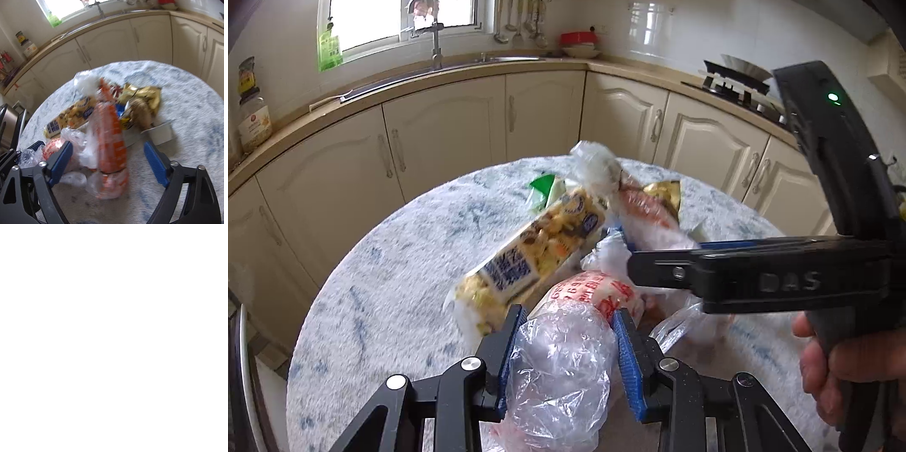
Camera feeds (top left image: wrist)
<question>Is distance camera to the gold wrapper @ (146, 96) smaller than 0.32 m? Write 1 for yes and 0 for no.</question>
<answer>1</answer>
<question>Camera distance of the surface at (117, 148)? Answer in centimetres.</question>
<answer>9.7</answer>
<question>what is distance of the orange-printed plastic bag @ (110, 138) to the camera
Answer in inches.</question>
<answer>3.8</answer>
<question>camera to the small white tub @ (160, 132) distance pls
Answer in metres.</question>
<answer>0.131</answer>
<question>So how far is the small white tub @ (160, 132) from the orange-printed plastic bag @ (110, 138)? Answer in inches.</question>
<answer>2.9</answer>
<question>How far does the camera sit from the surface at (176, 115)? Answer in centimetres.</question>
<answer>14.6</answer>
